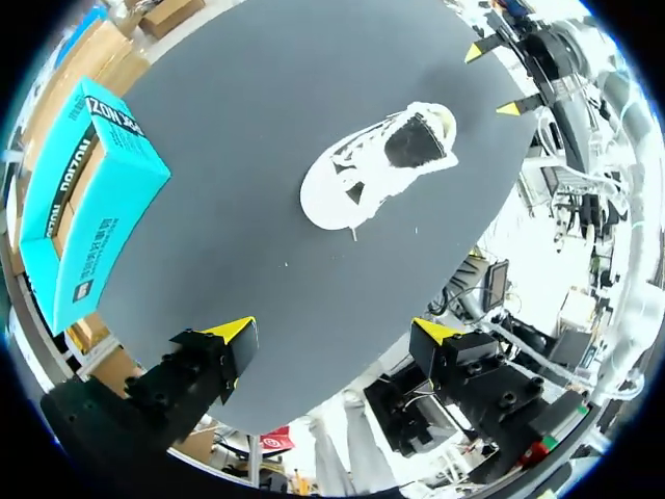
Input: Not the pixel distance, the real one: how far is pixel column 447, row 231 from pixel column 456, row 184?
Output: About 8.5 cm
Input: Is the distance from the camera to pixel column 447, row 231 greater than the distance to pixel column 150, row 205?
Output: Yes
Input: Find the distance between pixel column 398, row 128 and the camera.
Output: About 20.4 cm
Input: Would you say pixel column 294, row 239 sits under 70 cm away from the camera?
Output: Yes
